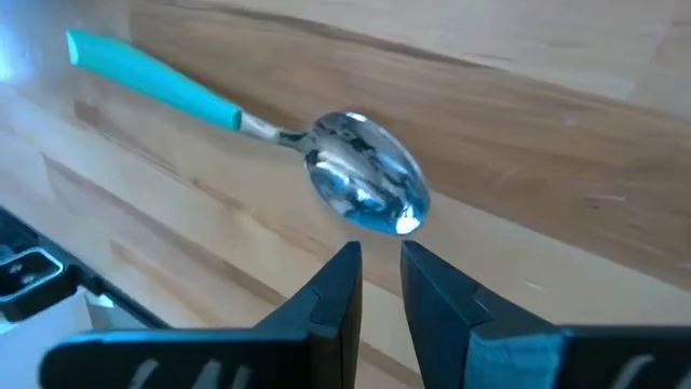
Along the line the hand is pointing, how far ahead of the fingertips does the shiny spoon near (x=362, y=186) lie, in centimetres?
about 2.2 cm

